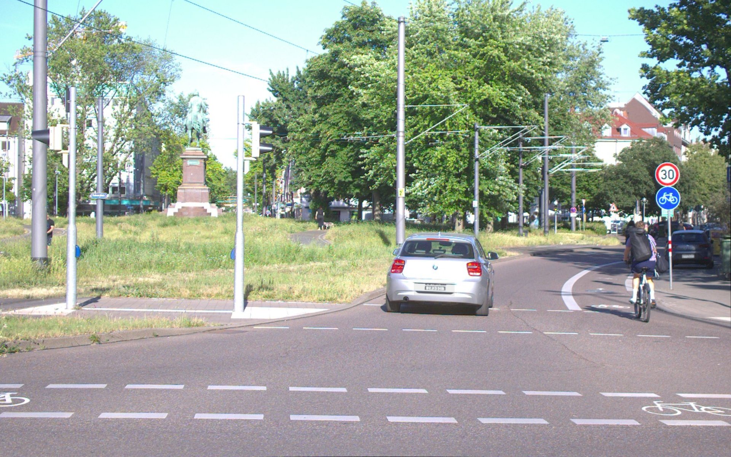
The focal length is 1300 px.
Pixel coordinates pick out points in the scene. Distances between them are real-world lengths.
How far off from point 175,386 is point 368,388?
5.68 feet

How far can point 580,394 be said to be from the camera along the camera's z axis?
463 inches

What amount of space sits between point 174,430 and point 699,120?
35.1 m

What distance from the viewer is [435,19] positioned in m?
79.0

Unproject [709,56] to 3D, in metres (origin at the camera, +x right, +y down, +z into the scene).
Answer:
(11.14, -5.35, 42.02)

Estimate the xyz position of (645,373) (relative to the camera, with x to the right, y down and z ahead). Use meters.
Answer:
(3.01, 1.58, 13.88)

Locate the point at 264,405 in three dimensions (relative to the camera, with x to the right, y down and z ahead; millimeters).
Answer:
(-801, 1459, 10576)

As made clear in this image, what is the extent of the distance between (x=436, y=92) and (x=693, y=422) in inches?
2651

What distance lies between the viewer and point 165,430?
9.09 meters

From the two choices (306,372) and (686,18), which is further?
(686,18)

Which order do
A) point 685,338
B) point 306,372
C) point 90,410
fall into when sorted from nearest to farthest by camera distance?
1. point 90,410
2. point 306,372
3. point 685,338

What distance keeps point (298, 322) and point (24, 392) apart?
29.6ft

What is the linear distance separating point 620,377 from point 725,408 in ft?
7.59

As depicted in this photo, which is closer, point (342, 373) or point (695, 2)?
point (342, 373)

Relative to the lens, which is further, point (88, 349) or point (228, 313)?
point (228, 313)

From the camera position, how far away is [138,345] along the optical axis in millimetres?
15655

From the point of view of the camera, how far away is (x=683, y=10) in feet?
134

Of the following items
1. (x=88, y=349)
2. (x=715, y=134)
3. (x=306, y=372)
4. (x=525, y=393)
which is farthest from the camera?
(x=715, y=134)

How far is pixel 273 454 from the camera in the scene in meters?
8.24

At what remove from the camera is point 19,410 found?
10.0m

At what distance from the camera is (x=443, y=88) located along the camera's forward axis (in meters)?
77.9

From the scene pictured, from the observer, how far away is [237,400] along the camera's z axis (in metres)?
10.9

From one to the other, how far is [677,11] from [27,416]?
39.1 metres
